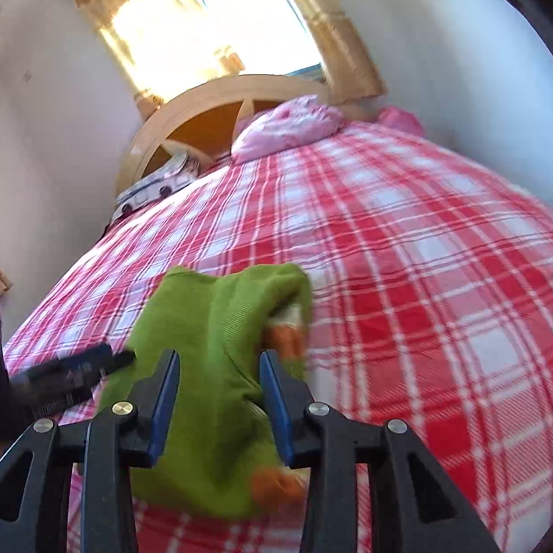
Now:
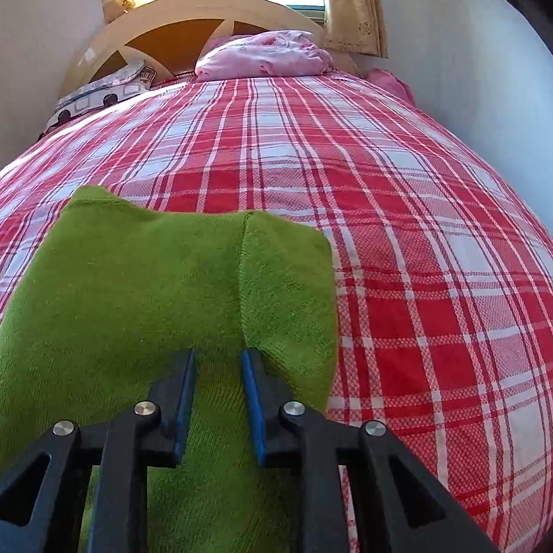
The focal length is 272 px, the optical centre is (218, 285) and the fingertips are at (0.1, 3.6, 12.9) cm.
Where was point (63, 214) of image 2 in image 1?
[161, 285]
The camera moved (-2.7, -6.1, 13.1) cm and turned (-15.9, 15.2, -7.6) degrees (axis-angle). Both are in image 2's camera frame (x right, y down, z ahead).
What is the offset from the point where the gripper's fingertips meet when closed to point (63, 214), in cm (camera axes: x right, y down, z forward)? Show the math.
Same point in image 1: (161, 285)
Lens distortion: too large to triangulate
Depth by eye ≈ 18.9 cm
Right of the camera ≈ -12.5 cm
Down from the camera ≈ -5.7 cm
Offset = (right, down, depth) − fingertips = (-12.5, -5.7, 18.9) − (0.1, 3.6, 12.9) = (-12.6, -9.3, 6.0) cm
Between the fingers? no
